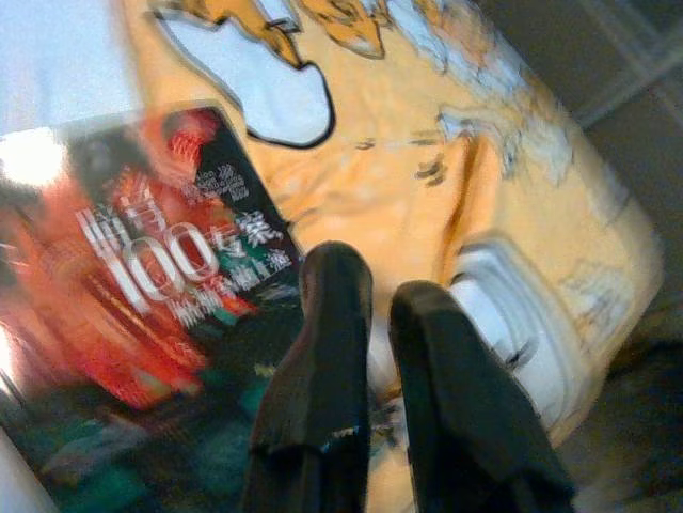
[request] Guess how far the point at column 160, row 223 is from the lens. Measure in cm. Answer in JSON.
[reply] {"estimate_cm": 19.7}
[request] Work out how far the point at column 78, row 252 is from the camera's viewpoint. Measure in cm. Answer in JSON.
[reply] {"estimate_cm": 17.7}
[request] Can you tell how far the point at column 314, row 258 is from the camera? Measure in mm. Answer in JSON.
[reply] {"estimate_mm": 108}
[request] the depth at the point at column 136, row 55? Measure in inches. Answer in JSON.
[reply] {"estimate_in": 9.9}
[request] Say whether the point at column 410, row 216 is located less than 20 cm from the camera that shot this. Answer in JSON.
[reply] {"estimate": false}
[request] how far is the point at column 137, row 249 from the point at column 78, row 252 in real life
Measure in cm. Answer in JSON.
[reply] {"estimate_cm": 2.2}
